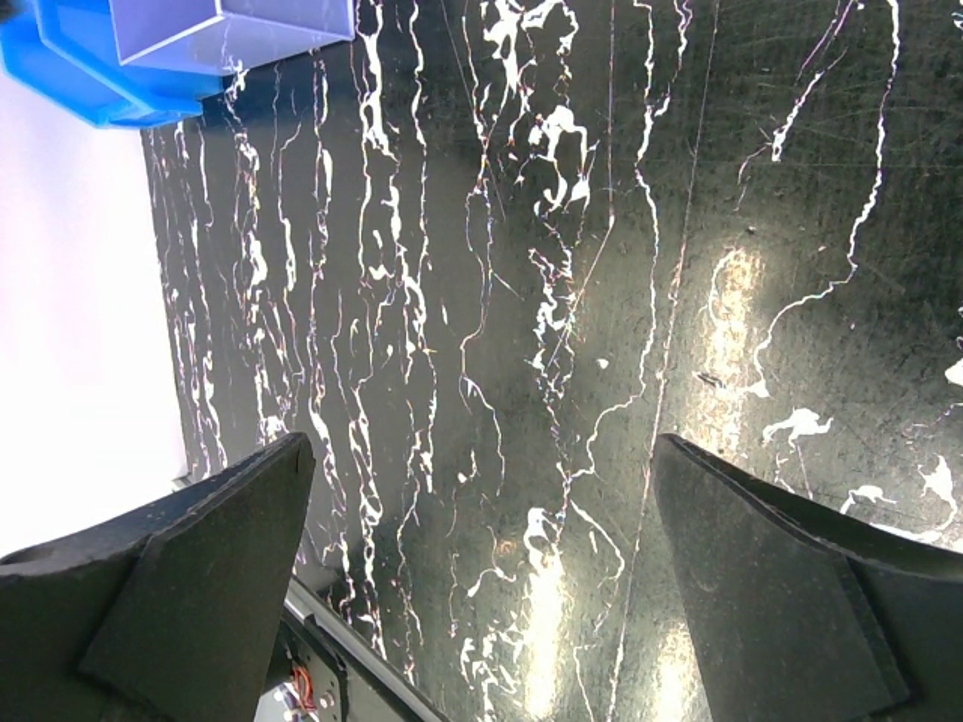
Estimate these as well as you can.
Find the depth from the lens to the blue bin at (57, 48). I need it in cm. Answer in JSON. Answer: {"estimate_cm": 36.4}
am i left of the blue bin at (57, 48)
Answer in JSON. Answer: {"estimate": false}
